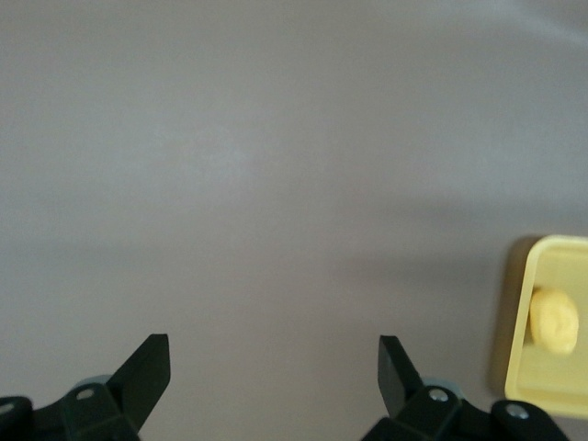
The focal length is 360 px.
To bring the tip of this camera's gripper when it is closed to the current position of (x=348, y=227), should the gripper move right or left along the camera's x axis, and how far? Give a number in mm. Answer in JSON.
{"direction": "right", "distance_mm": 87}

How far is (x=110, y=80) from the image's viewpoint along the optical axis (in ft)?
1.723

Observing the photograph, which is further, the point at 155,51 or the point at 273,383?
the point at 273,383

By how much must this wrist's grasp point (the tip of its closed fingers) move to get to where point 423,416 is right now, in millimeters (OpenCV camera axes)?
(44, -11, -70)

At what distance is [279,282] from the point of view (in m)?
0.544

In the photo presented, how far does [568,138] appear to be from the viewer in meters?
0.489

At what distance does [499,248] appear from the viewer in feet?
1.685

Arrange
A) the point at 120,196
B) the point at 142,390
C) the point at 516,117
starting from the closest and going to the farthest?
the point at 142,390
the point at 516,117
the point at 120,196

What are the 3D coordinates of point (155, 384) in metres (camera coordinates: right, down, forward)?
(-0.055, 0.062, 0.137)

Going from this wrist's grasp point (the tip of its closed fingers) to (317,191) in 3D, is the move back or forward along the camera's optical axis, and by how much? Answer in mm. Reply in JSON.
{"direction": "forward", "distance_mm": 360}

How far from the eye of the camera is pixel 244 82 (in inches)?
20.18

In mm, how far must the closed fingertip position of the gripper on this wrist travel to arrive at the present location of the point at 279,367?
428

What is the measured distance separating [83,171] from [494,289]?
0.648m

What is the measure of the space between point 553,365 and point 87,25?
853mm

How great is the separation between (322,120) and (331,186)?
94mm

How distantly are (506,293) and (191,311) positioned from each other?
0.478 m

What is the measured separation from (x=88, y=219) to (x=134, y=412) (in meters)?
0.519

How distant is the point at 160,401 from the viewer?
582mm

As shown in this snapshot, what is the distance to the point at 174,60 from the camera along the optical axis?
0.516m

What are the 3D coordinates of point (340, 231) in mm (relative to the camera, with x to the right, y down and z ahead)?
(64, 10, 529)

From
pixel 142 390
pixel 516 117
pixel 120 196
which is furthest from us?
pixel 120 196

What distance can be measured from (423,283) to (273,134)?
31.2 cm

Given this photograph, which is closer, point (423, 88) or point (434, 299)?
point (423, 88)

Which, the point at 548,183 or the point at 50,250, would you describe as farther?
the point at 50,250

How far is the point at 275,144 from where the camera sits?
52.1cm

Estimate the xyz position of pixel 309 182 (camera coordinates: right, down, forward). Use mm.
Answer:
(18, -62, 524)

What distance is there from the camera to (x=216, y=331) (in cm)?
56.1
